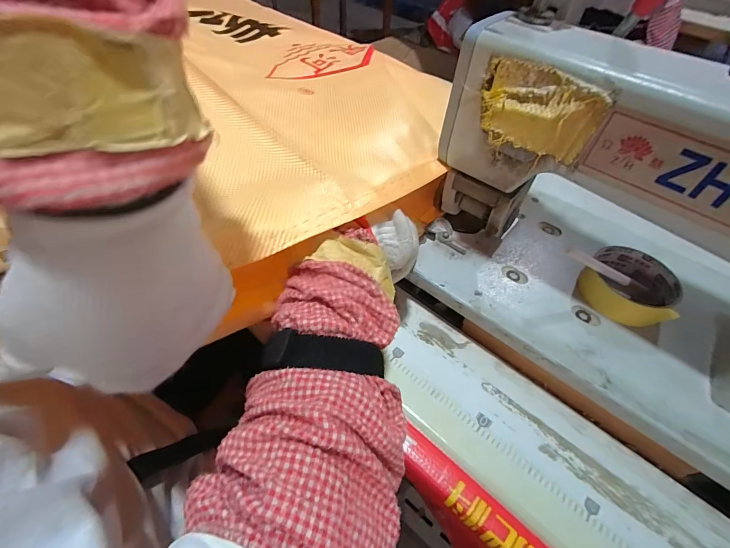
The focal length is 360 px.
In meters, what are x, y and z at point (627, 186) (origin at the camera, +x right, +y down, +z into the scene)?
(0.191, -0.064, 0.258)

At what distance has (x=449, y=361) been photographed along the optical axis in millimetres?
367

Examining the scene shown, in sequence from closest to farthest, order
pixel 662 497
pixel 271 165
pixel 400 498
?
pixel 271 165, pixel 662 497, pixel 400 498

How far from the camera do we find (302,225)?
8.89 inches

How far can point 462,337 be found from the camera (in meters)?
0.386

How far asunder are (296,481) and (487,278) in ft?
0.938

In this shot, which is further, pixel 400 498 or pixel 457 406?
pixel 400 498

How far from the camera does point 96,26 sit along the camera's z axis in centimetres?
8.9

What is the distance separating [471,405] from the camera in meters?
0.340

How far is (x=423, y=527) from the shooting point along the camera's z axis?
0.887 m

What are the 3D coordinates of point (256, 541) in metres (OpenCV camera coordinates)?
(-0.043, 0.105, 0.140)

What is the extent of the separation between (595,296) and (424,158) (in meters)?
0.216

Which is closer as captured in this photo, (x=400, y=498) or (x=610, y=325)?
(x=610, y=325)

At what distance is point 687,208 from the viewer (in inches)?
9.49

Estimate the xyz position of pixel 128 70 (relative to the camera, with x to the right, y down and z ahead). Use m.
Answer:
(-0.064, -0.055, 0.096)

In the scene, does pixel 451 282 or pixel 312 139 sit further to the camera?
pixel 451 282

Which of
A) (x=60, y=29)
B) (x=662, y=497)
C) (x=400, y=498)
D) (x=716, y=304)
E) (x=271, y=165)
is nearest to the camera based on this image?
(x=60, y=29)

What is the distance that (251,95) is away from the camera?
33.9cm

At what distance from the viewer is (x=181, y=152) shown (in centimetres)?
11.3

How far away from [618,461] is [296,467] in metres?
0.313

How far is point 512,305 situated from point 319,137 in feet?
0.798

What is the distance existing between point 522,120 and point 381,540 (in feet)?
0.928

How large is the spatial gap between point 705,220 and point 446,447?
0.256m
